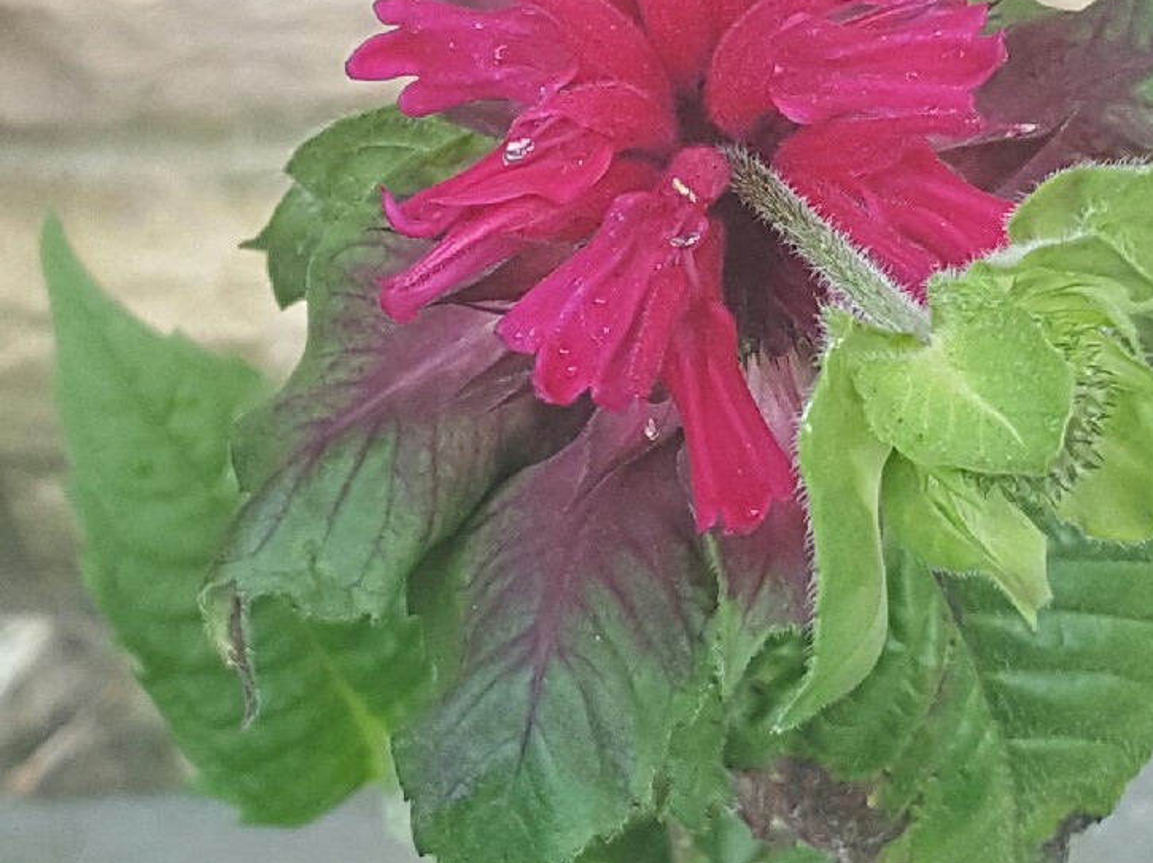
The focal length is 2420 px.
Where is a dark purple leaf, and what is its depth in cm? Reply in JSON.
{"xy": [562, 665], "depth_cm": 16.8}
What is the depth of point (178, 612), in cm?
22.6
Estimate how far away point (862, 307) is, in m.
0.15
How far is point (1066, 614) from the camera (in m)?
0.19
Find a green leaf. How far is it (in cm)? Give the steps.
Location: (166, 560)
Edges: (46, 226), (328, 808)
Size in the image = √((328 − 46)² + (808 − 226)²) = 647 px
True size ≈ 6.1 cm
Depth = focal length × true size / size in the image = 2420 × 6.1 / 647 = 22.8 cm
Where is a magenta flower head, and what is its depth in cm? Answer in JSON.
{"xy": [679, 83], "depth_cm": 16.6}
